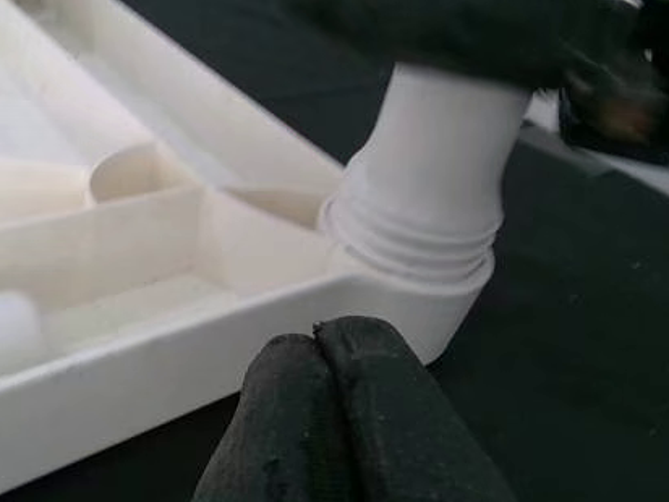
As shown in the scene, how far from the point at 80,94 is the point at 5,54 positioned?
0.070m

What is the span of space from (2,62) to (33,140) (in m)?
0.066

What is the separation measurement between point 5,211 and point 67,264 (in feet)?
0.090

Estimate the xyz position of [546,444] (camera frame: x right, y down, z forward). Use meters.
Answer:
(0.068, 0.063, 0.215)

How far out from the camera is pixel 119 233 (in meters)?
0.199

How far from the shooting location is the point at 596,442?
0.726 ft

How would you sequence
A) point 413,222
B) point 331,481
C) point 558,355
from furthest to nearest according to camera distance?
1. point 558,355
2. point 413,222
3. point 331,481

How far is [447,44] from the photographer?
0.144 metres

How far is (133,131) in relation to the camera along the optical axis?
9.40 inches

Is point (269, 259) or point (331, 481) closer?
point (331, 481)

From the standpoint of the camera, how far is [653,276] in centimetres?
32.2

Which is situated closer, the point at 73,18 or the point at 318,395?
the point at 318,395

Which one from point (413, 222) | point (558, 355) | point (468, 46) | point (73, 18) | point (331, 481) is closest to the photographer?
point (331, 481)

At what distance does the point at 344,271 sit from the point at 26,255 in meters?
0.092

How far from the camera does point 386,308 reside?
19.8 centimetres

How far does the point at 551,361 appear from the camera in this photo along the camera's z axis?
24.8 centimetres

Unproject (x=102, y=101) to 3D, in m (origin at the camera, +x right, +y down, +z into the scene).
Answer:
(-0.090, -0.058, 0.250)

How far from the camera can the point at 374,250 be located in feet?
0.620

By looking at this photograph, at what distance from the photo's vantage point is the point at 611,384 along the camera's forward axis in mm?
247

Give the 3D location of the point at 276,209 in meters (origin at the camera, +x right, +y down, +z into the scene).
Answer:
(-0.020, -0.014, 0.222)

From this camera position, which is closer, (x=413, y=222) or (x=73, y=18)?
(x=413, y=222)

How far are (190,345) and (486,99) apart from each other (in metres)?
0.098
